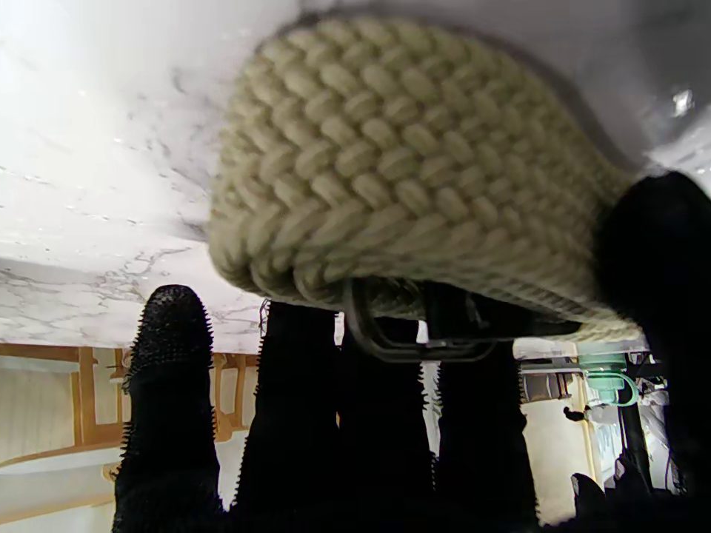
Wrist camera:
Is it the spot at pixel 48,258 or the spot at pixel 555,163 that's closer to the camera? spot at pixel 555,163
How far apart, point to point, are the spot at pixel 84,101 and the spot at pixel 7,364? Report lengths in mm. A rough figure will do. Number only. 563
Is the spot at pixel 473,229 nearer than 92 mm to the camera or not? Yes
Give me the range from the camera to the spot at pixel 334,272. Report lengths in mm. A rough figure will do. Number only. 65
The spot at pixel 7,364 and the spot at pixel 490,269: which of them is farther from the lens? spot at pixel 7,364
